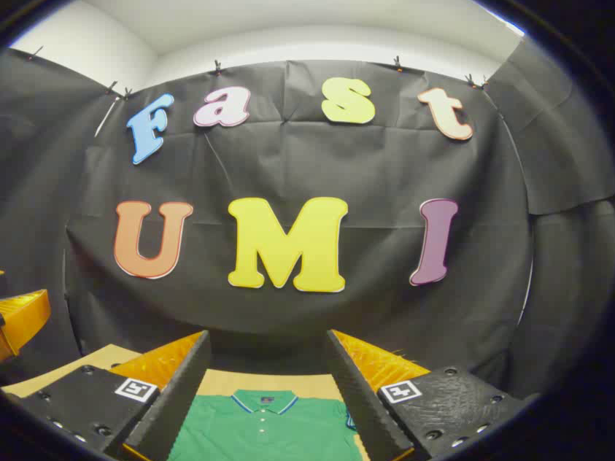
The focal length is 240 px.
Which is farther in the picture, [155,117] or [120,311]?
[155,117]

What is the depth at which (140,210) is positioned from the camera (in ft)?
2.212

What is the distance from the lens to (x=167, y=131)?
0.724 metres

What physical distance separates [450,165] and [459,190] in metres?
0.096

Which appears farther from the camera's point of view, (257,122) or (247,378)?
(257,122)

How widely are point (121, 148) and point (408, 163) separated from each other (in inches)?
42.22

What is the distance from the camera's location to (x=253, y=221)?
68.9 centimetres

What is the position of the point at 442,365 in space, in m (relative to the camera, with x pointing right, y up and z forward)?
(0.549, -0.550, 0.662)

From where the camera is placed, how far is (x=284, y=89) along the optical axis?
0.730m

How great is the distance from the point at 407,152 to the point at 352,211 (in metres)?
0.306

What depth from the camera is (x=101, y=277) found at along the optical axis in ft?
2.009

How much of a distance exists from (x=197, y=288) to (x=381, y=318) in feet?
1.908

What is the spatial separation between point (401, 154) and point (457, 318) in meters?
0.660

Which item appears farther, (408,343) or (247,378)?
(408,343)

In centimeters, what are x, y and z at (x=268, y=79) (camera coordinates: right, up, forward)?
(-11.6, 66.4, 75.0)

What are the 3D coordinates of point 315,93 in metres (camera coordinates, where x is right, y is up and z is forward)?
(0.053, 0.558, 0.734)

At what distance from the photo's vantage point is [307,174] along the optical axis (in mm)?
704

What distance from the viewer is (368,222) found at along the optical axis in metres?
0.695

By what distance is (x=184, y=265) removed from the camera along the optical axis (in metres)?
0.660

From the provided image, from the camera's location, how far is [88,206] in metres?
0.652

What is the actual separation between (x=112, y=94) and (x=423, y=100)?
4.640 feet
